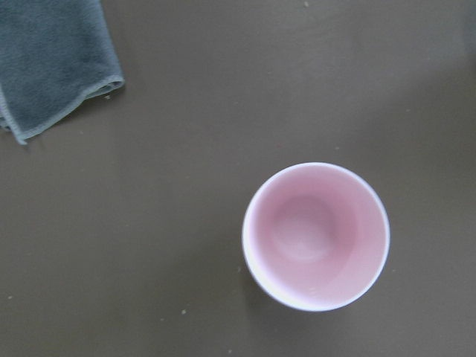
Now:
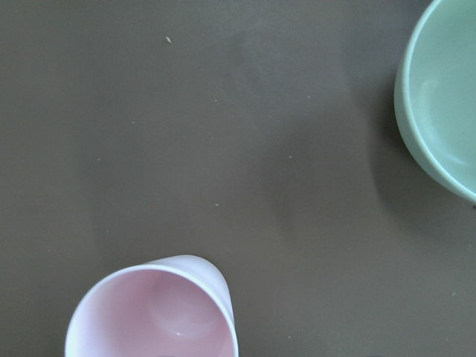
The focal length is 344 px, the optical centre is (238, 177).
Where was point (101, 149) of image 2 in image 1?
[239, 93]
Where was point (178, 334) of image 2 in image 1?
[295, 257]
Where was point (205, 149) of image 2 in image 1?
[331, 98]
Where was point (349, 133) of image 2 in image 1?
[465, 91]
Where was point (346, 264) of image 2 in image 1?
[456, 208]
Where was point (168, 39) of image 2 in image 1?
[306, 3]
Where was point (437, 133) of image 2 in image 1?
out of view
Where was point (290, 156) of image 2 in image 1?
[409, 108]
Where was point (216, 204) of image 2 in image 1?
[338, 147]
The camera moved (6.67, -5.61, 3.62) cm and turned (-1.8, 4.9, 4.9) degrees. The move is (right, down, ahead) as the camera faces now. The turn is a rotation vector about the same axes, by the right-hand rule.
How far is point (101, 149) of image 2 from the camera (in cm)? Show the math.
In image 1: (239, 93)
Lens distortion: small
Corrected for the turn = (239, 93) rotated by (1.8, -4.9, -4.9) degrees = (202, 83)
Disparity in x = 202 - 101 = 101 px
Pixels from centre = 202 - 238 = -36 px
Depth = (focal length * move right - pixels from centre * move ahead) / disparity = (344 * 6.67 - (-36) * 3.62) / 101 = (2294.48 - (-130.32)) / 101 = 2424.8 / 101 = 24.0 cm
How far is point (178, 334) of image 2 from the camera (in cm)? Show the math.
In image 1: (295, 257)
Lens distortion: small
Corrected for the turn = (295, 257) rotated by (1.8, -4.9, -4.9) degrees = (271, 241)
Disparity in x = 271 - 178 = 93 px
Pixels from centre = 271 - 238 = 33 px
Depth = (focal length * move right - pixels from centre * move ahead) / disparity = (344 * 6.67 - 33 * 3.62) / 93 = (2294.48 - 119.46) / 93 = 2175.02 / 93 = 23.4 cm
